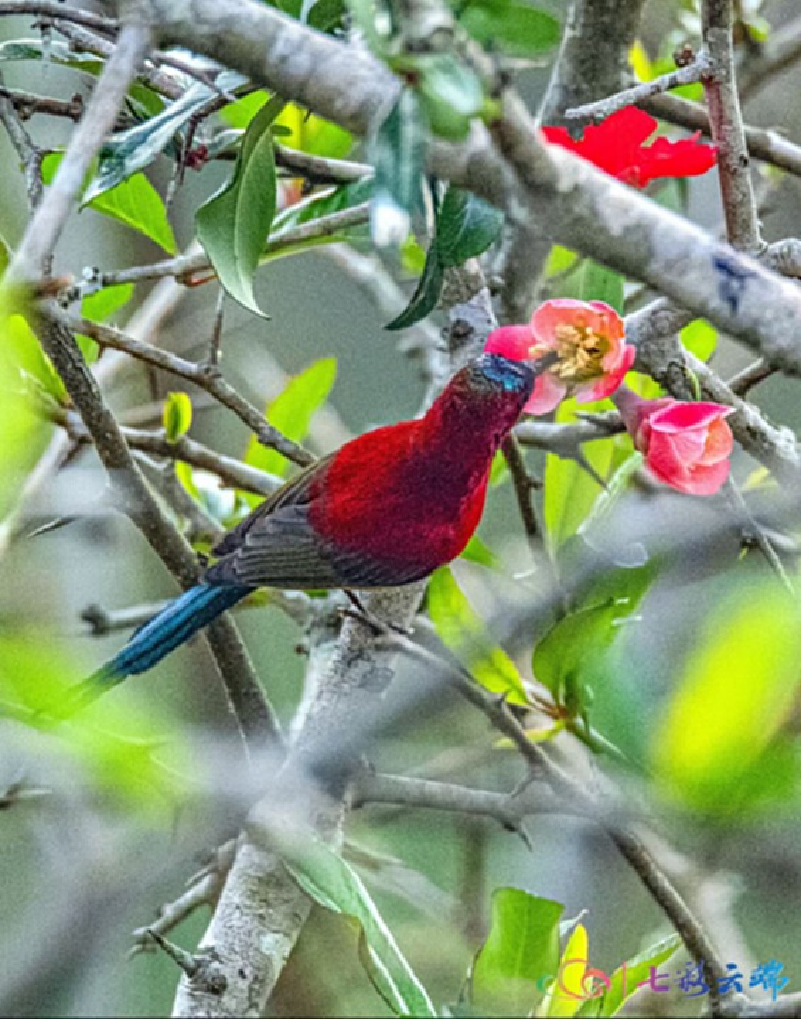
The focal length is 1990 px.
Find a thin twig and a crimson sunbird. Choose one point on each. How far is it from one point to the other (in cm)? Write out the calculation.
Thin twig: at (156, 528), depth ≈ 40.9 cm
Crimson sunbird: at (357, 511), depth ≈ 40.5 cm
Gap across the image ≈ 4.2 cm
Depth gap = 40.9 − 40.5 = 0.4 cm
Total distance = √(gap across the image² + depth gap²) = √(4.2² + 0.4²) = 4.2 cm
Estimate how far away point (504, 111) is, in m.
0.26
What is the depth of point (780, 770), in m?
0.27
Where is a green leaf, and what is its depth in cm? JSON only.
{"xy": [244, 212], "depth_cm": 35.2}
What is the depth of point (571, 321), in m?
0.34
